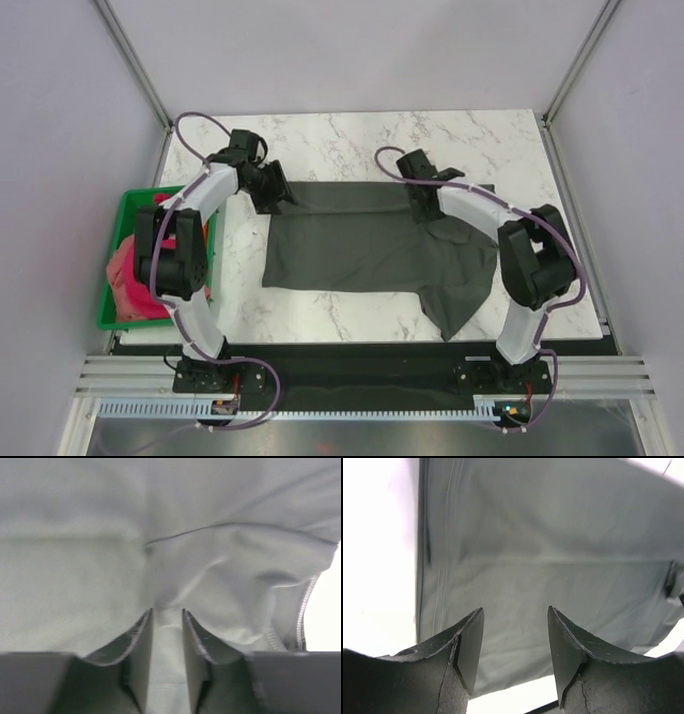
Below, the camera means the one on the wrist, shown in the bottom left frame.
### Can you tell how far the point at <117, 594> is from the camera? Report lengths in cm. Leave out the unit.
18

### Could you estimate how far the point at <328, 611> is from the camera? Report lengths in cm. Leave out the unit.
25

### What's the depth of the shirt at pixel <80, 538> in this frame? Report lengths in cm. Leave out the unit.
16

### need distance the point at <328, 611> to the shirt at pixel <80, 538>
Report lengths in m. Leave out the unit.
0.28

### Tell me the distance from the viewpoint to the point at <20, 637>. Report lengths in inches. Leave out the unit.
7

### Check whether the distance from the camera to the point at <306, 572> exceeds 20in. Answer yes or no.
no

